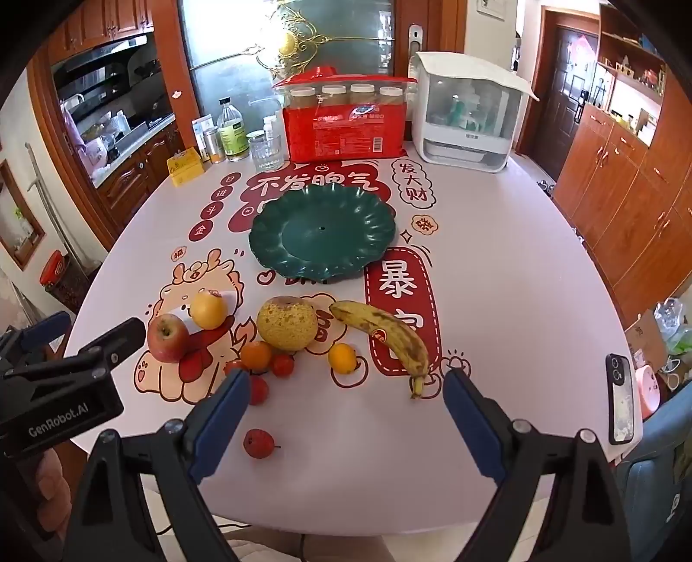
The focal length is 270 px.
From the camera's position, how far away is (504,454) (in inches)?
2.42

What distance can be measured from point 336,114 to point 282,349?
1.656 feet

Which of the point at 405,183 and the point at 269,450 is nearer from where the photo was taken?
the point at 269,450

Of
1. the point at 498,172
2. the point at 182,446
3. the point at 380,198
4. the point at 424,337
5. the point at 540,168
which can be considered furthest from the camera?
the point at 540,168

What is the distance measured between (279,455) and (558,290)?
1.640 ft

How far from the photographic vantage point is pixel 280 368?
28.5cm

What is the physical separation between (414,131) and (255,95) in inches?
18.62

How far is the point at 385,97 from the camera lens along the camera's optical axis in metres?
0.47

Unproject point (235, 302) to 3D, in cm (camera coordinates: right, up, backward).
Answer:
(-16.3, -0.7, -36.3)

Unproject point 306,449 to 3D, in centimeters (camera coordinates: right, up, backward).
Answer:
(-4.4, -16.6, -25.2)

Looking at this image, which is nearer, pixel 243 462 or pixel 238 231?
pixel 243 462

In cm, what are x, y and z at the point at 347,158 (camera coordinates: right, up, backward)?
(0.2, 34.2, -58.9)

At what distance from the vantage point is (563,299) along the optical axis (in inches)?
13.74

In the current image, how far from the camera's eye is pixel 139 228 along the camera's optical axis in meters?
0.50

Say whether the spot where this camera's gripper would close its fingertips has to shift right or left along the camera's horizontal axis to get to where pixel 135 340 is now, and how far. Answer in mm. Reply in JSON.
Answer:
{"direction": "left", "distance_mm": 120}

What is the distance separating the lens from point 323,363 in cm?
31.0

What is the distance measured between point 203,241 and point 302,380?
0.34 m

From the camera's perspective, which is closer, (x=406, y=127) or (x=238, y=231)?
(x=238, y=231)

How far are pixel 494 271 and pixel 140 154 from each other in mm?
1905

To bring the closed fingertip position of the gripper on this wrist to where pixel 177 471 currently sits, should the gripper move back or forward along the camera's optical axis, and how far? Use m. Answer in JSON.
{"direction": "back", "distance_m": 0.078}

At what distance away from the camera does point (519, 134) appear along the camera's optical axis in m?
2.15

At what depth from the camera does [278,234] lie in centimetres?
43.0

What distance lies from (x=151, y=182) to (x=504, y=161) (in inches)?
74.62

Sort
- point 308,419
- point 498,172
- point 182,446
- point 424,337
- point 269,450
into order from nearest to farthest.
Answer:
point 182,446 → point 269,450 → point 308,419 → point 424,337 → point 498,172

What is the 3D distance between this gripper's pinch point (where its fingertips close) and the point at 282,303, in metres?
0.18

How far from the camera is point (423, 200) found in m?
0.49

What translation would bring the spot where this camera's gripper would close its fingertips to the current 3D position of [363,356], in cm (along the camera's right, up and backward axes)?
(1.9, -3.4, -18.6)
